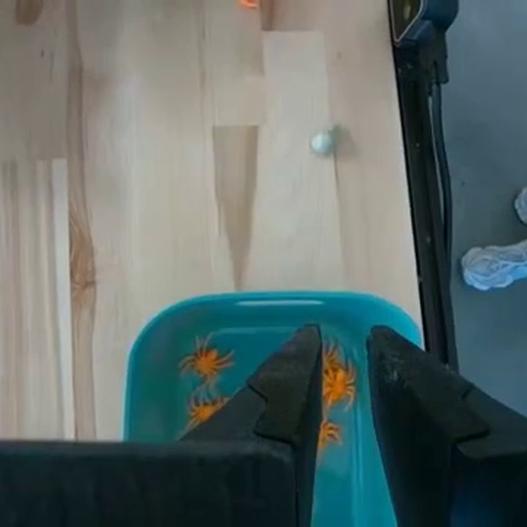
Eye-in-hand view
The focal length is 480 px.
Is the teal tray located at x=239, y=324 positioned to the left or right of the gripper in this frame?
left
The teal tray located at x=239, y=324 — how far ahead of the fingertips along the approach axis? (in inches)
6.7
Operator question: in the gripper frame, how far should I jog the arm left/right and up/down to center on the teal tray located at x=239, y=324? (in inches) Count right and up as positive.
(-2.1, -3.1)
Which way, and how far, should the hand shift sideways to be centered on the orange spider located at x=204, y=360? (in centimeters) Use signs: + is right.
-7.4
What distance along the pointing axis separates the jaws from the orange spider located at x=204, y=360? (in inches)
6.3
